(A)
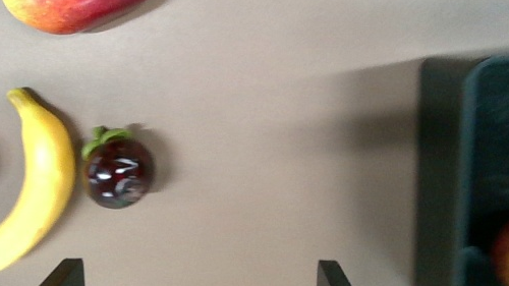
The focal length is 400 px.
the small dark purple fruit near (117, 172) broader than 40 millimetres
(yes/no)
yes
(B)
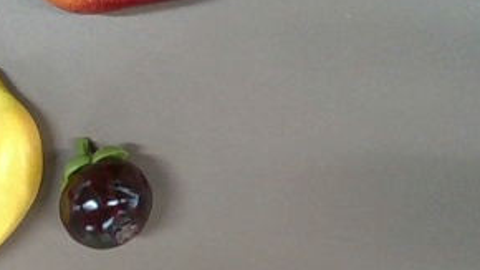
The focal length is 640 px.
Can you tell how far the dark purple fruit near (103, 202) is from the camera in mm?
The camera is 401 millimetres from the dark purple fruit near (103, 202).
